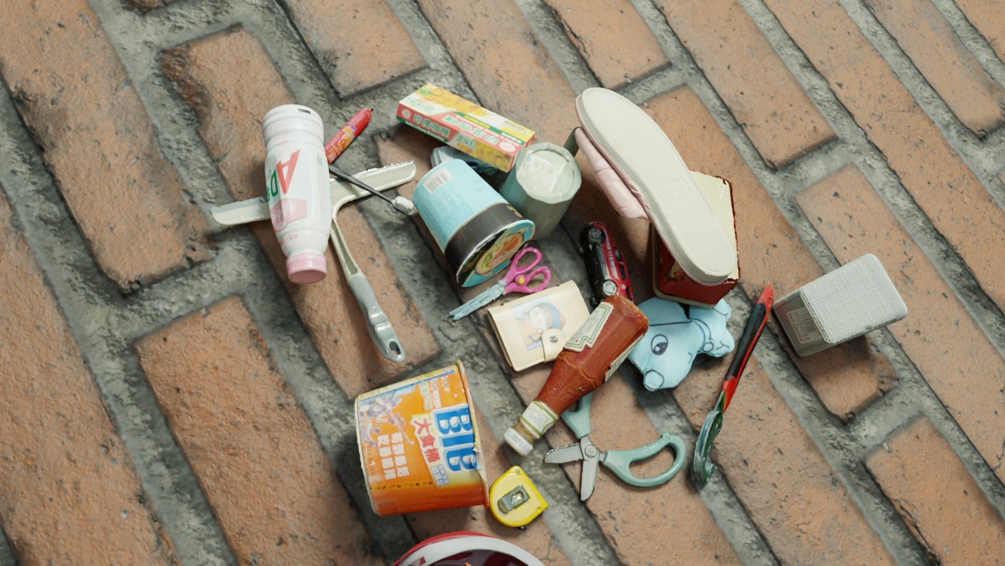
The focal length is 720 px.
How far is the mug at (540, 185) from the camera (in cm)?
87.0
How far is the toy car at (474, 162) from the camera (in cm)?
89.9
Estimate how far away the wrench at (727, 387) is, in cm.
86.9
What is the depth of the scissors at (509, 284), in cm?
85.0
